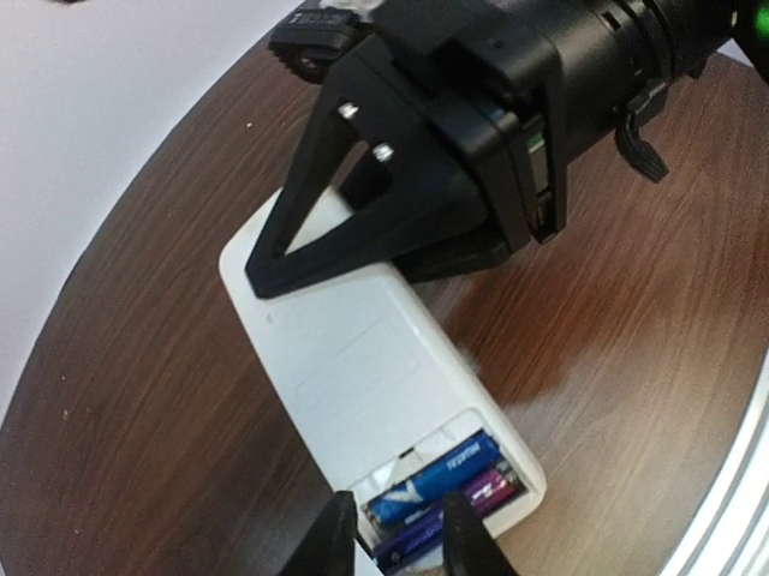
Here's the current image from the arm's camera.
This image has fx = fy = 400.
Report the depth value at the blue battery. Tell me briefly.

0.100 m or so.

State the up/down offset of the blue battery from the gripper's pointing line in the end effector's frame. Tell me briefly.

Approximately 0.006 m up.

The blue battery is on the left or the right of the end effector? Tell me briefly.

That's right.

